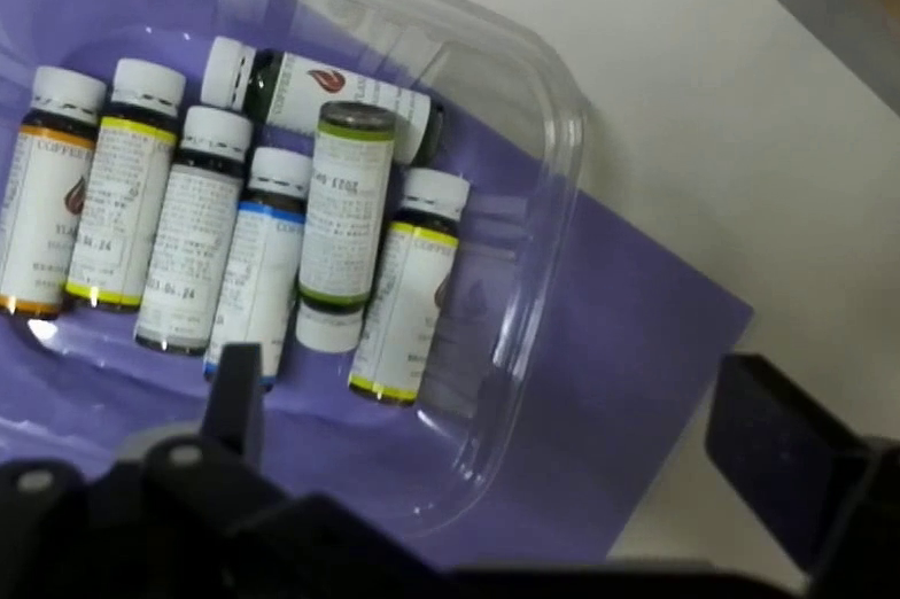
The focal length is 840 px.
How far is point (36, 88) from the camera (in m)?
0.262
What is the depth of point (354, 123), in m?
0.248
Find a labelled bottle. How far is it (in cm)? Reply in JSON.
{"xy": [52, 144], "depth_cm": 26.0}
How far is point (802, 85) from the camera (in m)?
0.317
